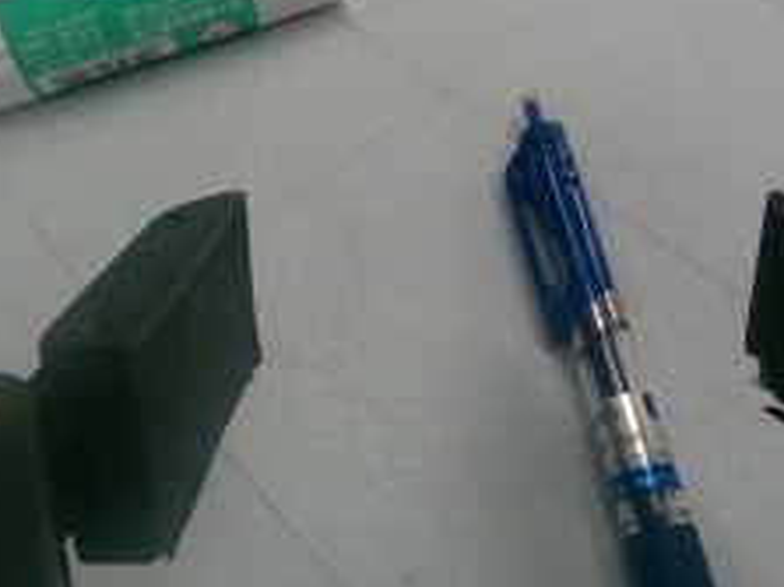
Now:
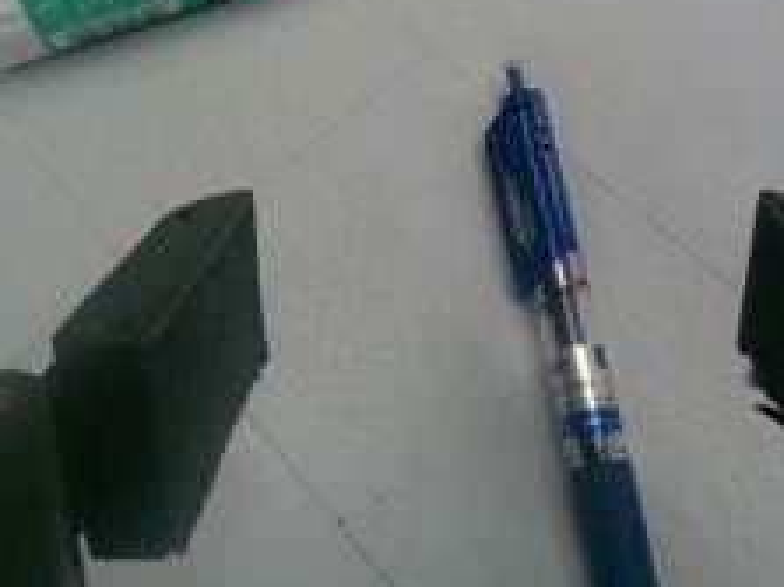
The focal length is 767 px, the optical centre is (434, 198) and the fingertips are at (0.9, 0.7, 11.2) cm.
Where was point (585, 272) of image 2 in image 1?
[624, 313]
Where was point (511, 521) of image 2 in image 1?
out of view
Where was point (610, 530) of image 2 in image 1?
out of view
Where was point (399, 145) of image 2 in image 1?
[412, 186]
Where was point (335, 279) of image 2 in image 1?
[348, 330]
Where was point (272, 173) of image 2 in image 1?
[276, 218]
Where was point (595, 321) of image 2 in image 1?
[640, 367]
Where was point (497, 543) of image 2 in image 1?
out of view
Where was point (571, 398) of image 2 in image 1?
[621, 455]
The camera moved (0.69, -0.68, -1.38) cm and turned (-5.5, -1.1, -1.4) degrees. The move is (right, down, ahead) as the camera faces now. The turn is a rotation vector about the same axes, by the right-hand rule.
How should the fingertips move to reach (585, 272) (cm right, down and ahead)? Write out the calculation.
In image 1: (624, 313)
Lens distortion: small
Without the rotation = (624, 313) rotated by (5.5, 1.1, 1.4) degrees = (636, 244)
Parallax in x = 636 - 585 = 51 px
Pixels from centre = 636 - 434 = 202 px
Depth = (focal length × move right - pixels from centre × move ahead) / parallax = (767 × 0.69 - 202 × (-1.38)) / 51 = (529.23 - (-278.76)) / 51 = 807.99 / 51 = 15.8 cm
Right of the camera = (x - centre x) × depth / focal length = (585 - 434) × 15.8 / 767 = 3.1 cm
Down from the camera = (y - centre y) × depth / focal length = (272 - 198) × 15.8 / 767 = 1.5 cm
Offset = (right, down, depth) - fingertips = (3.1, 1.5, 15.8) - (0.9, 0.7, 11.2) = (2.2, 0.8, 4.6) cm
Between the fingers? no
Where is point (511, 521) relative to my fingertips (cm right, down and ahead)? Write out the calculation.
In image 1: out of view, so can't triangulate
Depth by eye ≈ 14.3 cm
Right of the camera = (x - centre x) × depth / focal length = (511 - 434) × 14.3 / 767 = 1.4 cm
Down from the camera = (y - centre y) × depth / focal length = (521 - 198) × 14.3 / 767 = 6.0 cm
Offset = (right, down, depth) - fingertips = (1.4, 6.0, 14.3) - (0.9, 0.7, 11.2) = (0.5, 5.3, 3.1) cm
Between the fingers? no
